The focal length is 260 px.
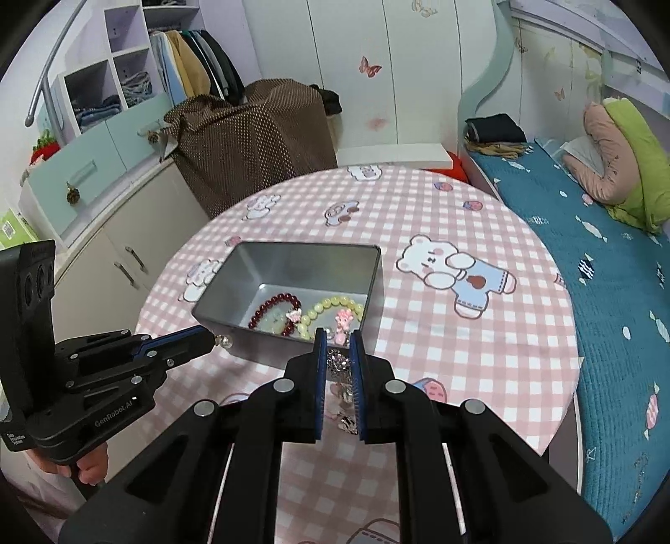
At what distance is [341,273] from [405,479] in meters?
0.204

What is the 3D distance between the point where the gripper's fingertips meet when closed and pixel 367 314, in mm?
46

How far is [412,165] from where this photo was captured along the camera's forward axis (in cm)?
119.2

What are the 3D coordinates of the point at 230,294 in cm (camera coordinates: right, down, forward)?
(-10.3, 2.2, 24.1)

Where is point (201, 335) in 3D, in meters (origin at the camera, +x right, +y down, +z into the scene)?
(-0.091, 0.043, 0.157)

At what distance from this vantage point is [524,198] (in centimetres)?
77.3

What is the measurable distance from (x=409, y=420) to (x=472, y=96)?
5.246 ft

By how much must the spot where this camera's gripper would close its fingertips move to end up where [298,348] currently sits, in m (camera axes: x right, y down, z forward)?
(-0.025, 0.015, 0.038)

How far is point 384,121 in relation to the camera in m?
1.298

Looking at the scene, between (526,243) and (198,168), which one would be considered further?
(198,168)

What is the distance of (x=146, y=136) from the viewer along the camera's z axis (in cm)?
72.5

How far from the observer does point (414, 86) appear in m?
1.110

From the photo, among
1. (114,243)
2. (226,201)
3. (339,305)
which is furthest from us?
(226,201)

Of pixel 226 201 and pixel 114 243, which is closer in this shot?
pixel 114 243

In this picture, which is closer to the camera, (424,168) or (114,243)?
(114,243)

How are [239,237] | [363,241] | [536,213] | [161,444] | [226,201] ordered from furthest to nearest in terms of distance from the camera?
[226,201] > [536,213] > [239,237] > [363,241] > [161,444]

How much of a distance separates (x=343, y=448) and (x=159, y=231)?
3.105ft

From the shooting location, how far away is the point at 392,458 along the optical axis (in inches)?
5.82

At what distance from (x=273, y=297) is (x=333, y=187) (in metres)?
0.250

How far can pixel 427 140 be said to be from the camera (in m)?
1.333

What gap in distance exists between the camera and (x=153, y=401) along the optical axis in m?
0.099

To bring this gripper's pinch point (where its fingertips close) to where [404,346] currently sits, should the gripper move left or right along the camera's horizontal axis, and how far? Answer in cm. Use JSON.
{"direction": "right", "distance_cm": 5.9}

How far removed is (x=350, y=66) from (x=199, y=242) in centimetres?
131.1

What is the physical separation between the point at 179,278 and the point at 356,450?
0.334 metres

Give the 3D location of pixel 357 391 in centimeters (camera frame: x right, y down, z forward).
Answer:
(0.7, 3.9, 7.7)

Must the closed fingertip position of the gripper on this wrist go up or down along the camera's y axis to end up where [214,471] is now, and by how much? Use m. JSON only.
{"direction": "down", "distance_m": 0.019}

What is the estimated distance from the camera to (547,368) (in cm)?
15.7
